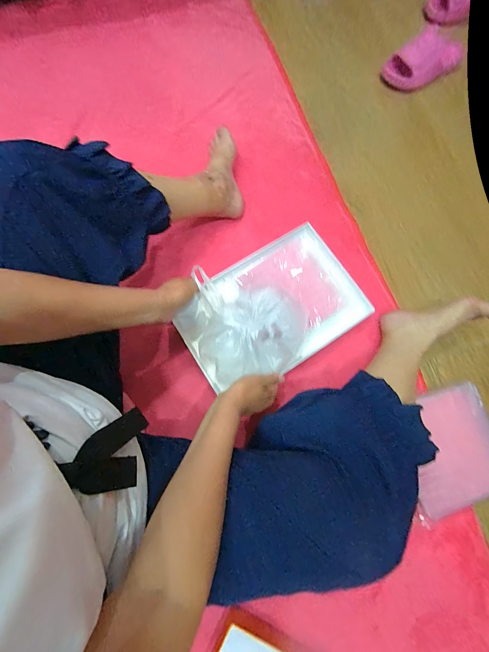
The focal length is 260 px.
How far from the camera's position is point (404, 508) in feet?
1.039

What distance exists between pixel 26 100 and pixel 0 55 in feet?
0.349

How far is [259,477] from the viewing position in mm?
394

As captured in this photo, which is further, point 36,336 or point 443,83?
point 443,83

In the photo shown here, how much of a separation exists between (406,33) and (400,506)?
60.56 inches

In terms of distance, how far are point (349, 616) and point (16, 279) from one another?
76.9 centimetres

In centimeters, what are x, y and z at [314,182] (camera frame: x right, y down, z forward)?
(18.3, -37.5, 69.2)

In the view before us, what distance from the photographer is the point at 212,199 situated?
578mm

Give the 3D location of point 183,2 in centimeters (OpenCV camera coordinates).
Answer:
(-20.5, -109.6, 89.5)

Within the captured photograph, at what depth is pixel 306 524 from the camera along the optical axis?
340 millimetres

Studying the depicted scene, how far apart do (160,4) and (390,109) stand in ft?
2.850

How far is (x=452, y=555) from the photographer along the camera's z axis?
50.0 cm

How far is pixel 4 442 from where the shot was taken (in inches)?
7.21

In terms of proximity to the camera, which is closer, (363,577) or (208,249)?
(363,577)

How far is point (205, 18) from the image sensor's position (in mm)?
831

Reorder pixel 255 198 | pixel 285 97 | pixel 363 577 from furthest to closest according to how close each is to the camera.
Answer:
1. pixel 285 97
2. pixel 255 198
3. pixel 363 577

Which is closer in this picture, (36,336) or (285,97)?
(36,336)

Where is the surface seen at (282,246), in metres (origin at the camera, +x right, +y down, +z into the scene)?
(0.087, -0.182, 0.605)

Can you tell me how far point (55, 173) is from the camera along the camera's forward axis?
14.26 inches

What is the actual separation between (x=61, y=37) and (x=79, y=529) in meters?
1.246

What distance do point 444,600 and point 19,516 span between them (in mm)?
739

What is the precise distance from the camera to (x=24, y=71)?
83.2 centimetres

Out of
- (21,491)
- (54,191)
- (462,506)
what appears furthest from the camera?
(462,506)
